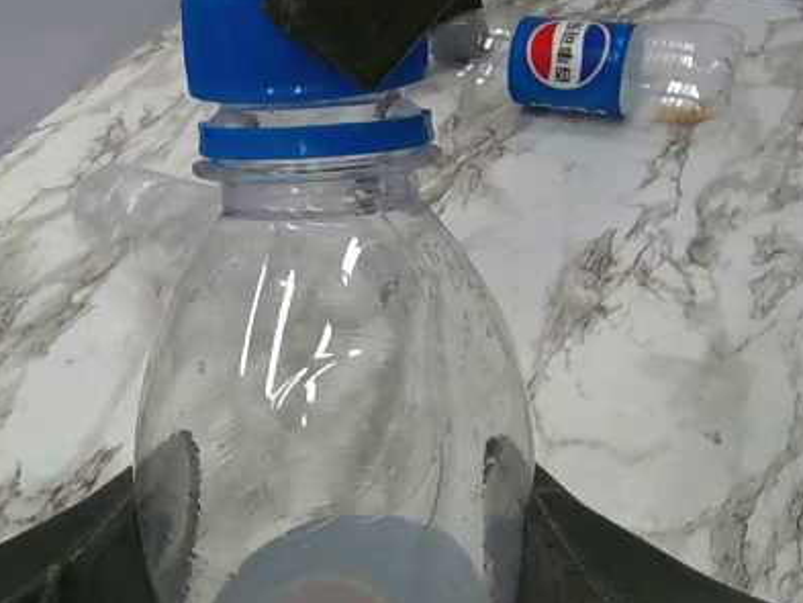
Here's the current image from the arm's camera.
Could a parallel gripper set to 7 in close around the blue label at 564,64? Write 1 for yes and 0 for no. 1
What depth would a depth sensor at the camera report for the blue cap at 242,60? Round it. 3 in.
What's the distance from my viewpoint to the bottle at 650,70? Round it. 20 in.
